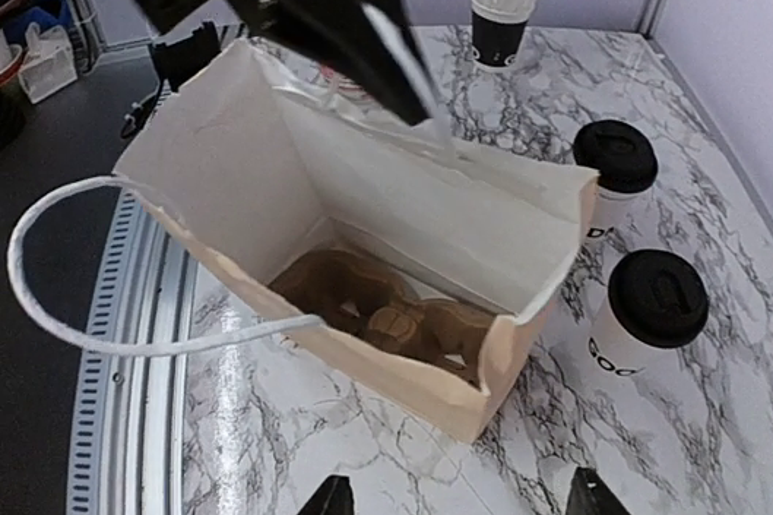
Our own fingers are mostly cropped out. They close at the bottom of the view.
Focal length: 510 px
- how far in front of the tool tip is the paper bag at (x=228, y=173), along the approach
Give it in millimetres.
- Approximately 215 mm.
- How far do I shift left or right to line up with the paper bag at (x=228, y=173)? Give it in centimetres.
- Close to 14 cm to the left.
